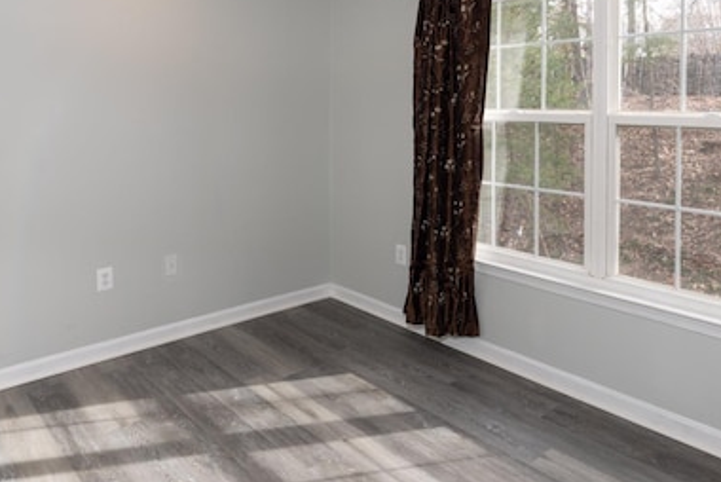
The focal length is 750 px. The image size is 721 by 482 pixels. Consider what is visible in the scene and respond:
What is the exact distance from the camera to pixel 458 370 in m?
3.99

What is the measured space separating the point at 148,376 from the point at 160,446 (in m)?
0.83

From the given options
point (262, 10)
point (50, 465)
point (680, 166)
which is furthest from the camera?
point (262, 10)

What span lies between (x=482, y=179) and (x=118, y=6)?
218cm

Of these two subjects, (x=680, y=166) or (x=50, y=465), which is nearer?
(x=50, y=465)

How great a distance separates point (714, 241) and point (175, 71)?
2.90 m

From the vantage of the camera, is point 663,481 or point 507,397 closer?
point 663,481

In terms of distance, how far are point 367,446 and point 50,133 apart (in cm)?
224

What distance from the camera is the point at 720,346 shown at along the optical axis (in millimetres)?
3117

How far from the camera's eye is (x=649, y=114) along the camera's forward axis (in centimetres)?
343

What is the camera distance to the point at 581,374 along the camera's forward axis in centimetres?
369

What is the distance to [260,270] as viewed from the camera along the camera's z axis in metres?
4.92

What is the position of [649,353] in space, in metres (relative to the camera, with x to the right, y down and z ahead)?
(1.25, 0.50, 3.38)

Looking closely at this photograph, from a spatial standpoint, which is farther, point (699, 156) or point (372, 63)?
point (372, 63)

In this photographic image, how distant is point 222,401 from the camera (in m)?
3.52

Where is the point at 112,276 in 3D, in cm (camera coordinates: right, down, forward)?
(-140, 20, 409)

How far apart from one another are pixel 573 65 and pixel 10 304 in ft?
9.90

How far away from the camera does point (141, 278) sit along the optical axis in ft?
13.9

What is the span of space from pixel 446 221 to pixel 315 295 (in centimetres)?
143

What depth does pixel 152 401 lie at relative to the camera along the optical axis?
11.4 ft

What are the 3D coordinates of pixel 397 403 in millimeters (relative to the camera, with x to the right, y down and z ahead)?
(172, 776, 3560)

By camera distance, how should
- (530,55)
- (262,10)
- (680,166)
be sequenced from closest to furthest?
(680,166), (530,55), (262,10)

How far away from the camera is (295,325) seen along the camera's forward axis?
15.5ft
